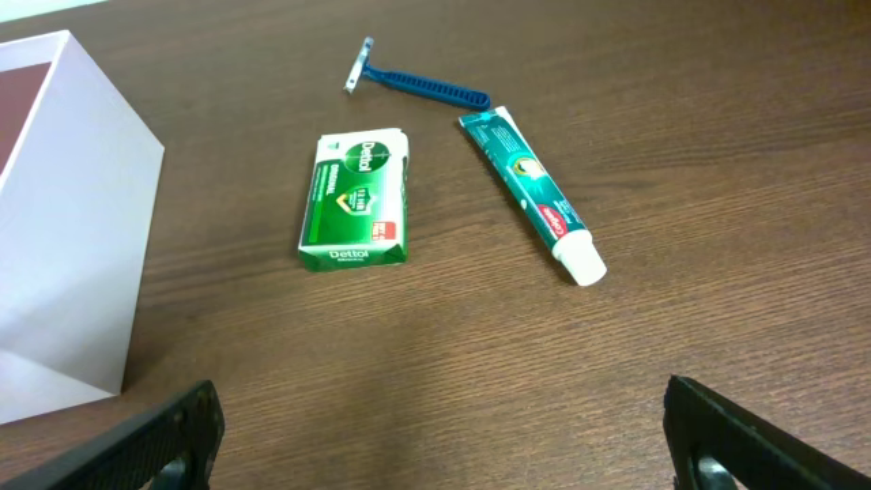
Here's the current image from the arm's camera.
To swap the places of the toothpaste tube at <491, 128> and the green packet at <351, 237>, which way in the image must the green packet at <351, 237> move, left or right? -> right
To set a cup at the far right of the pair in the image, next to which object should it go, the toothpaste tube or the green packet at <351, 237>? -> the toothpaste tube
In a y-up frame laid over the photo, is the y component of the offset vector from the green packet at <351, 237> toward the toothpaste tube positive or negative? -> positive
